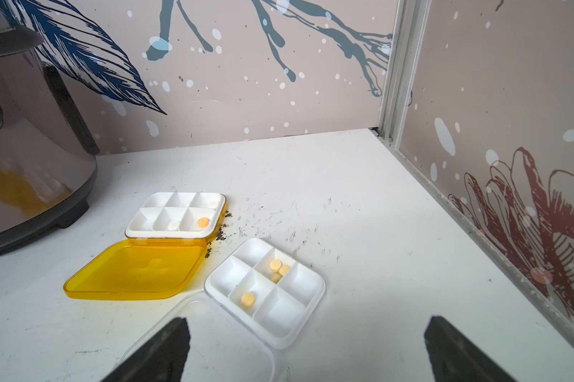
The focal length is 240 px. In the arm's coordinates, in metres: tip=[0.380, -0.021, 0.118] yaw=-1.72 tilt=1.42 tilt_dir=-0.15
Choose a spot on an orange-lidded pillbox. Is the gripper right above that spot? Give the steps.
Orange-lidded pillbox: at (176, 216)
Where the gripper would land: below the picture
Gap right in the picture ≈ -0.149 m
Gap up in the picture ≈ 0.158 m
Picture right, in the arm's axes = (cos(yaw), sin(yaw)) = (cos(-1.72), sin(-1.72)) = (-0.149, -0.989)
Picture up, in the arm's axes = (-sin(yaw), cos(yaw)) = (0.989, -0.149)
Move = gap right × picture right + gap up × picture up = -0.149 × (-0.149, -0.989) + 0.158 × (0.989, -0.149) = (0.178, 0.124) m
Target = tip + move = (0.380, -0.021) + (0.178, 0.124) = (0.558, 0.103) m
Distance to move = √(0.178² + 0.124²) = 0.217 m
Lined up (within 0.02 m)? 0.217 ≥ 0.02, so no
